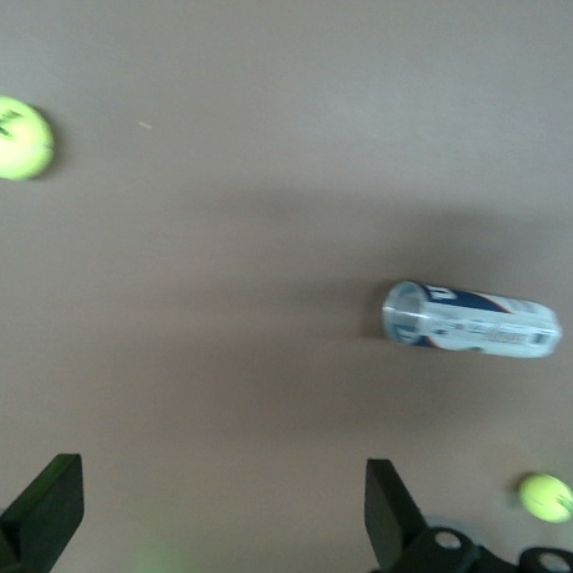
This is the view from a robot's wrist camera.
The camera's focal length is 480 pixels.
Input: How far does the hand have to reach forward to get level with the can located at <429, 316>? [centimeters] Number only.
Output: 37.6
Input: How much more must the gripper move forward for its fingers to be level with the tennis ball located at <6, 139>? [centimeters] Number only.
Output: 24.6
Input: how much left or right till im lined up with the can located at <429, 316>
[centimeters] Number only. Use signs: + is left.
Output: -20.4
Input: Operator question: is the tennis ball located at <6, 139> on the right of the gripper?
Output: no
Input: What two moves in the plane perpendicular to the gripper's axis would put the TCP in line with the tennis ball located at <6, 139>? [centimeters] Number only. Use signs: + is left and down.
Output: 19.5, -17.6
